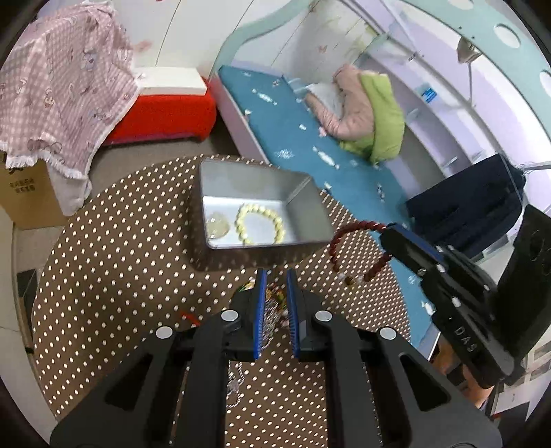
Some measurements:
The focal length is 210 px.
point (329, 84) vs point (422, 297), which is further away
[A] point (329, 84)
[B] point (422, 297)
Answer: [A] point (329, 84)
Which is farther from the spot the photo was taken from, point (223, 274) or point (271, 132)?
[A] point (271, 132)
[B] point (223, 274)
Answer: [A] point (271, 132)
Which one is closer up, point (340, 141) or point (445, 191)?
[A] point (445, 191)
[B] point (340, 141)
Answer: [A] point (445, 191)
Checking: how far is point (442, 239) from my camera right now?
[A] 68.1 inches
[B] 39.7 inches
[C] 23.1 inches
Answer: [B] 39.7 inches
